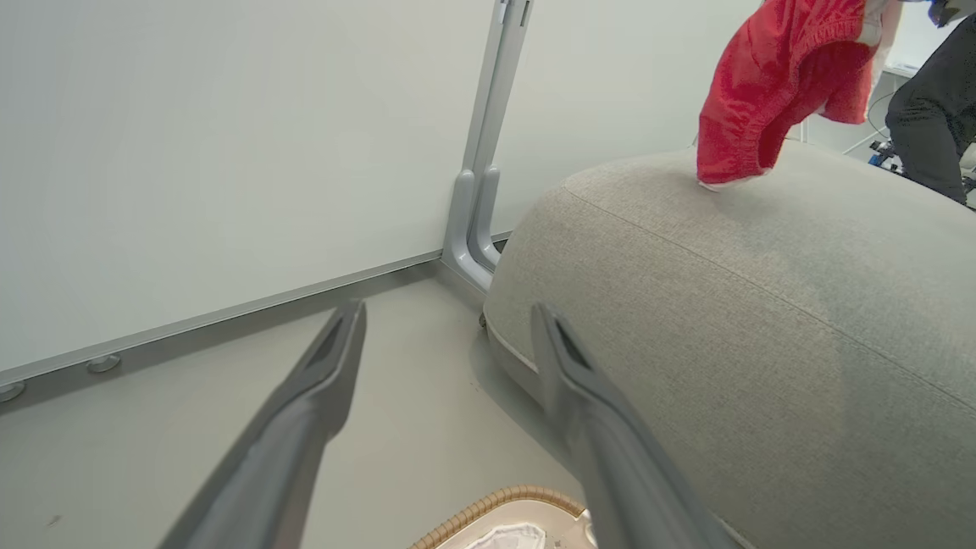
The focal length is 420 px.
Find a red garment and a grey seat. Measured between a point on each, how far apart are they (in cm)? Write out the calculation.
Red garment: at (766, 84), depth ≈ 35.7 cm
Grey seat: at (740, 338), depth ≈ 33.6 cm
Offset in the image plane ≈ 22.7 cm
Depth offset = 35.7 - 33.6 = 2.1 cm
Distance = √(offset in the image plane² + depth offset²) = √(22.7² + 2.1²) = 22.8 cm
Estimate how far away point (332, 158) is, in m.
0.52
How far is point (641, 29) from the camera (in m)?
0.77
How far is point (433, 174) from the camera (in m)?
0.64
